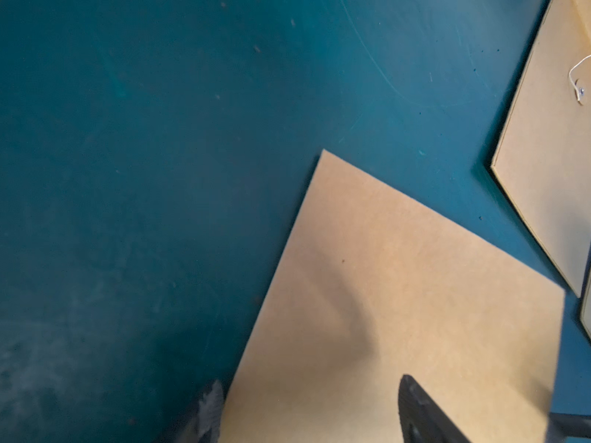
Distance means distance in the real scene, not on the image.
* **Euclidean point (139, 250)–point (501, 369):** 22.1 centimeters
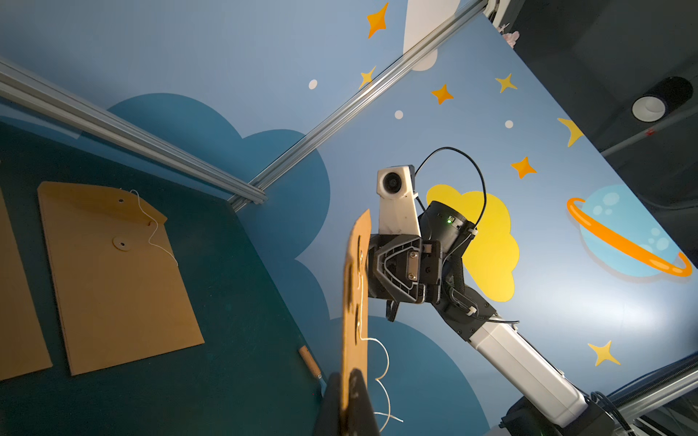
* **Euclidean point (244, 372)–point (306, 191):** 48.8 centimeters
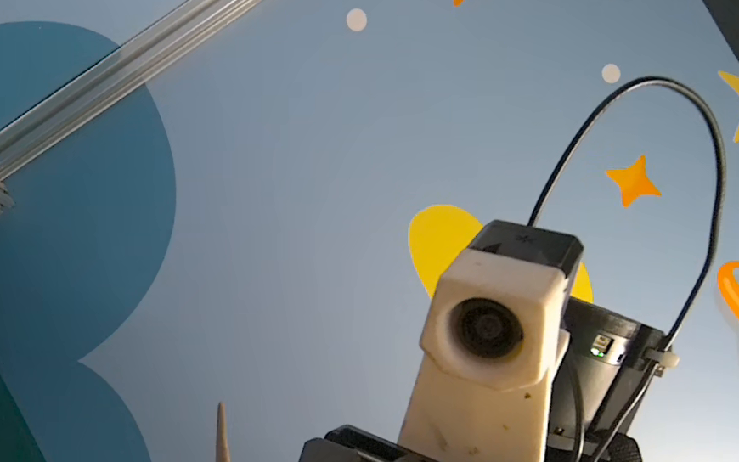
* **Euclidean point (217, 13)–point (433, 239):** 36.0 centimeters
